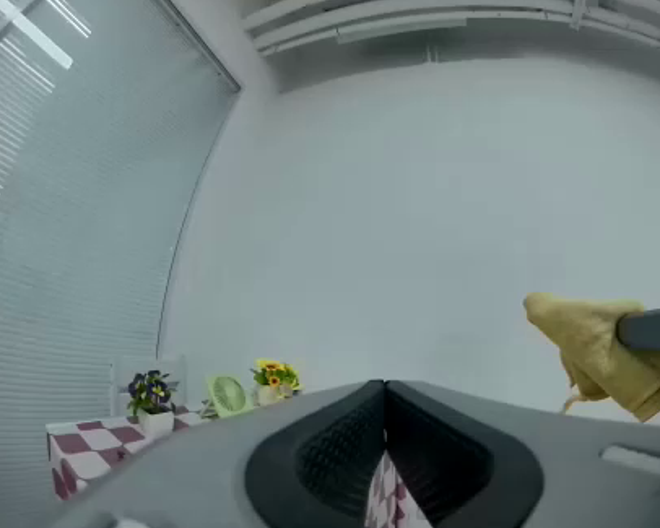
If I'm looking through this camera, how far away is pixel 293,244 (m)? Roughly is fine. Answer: 1.14m
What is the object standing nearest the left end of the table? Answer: It is a white pot containing dark purple and yellow flowers.
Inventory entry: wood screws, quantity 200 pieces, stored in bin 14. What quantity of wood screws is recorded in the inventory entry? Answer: The recorded quantity of wood screws is 200 pieces.
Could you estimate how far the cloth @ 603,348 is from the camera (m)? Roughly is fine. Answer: 0.11m
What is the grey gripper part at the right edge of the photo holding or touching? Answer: It is holding or touching a piece of yellow fabric.
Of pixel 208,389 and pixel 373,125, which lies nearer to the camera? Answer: pixel 208,389
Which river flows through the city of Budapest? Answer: The Danube flows through Budapest.
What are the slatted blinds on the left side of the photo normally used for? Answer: Blocking light and providing privacy.
